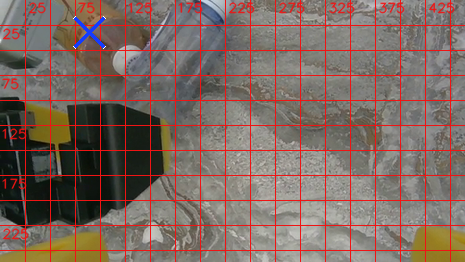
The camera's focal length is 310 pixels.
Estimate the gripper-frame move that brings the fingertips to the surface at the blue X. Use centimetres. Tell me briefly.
15 cm left, 3 cm up and 23 cm forward from the fingertips.
